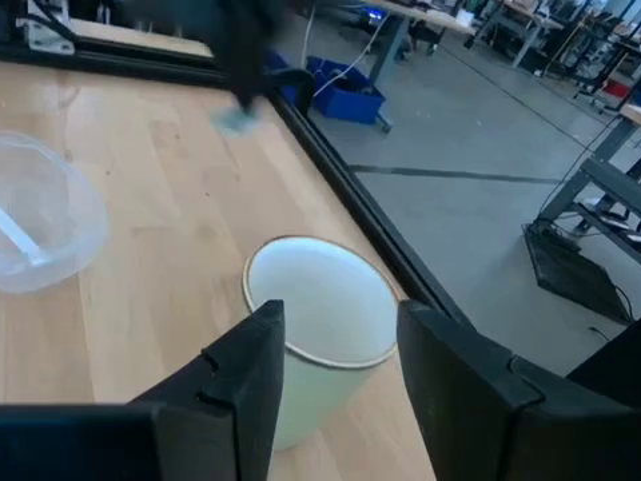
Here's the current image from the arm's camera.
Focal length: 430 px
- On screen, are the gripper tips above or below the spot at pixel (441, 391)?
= above
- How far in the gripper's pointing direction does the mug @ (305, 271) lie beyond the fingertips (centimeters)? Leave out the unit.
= 12.8
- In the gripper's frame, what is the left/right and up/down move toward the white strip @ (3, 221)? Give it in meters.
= left by 0.247; down by 0.048
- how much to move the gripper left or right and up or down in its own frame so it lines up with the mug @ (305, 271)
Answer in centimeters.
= left by 0.6; down by 4.6
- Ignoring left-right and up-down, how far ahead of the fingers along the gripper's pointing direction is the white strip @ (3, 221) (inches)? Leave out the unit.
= 9.1
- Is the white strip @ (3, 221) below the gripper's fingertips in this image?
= no
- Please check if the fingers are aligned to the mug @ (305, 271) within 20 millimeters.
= no
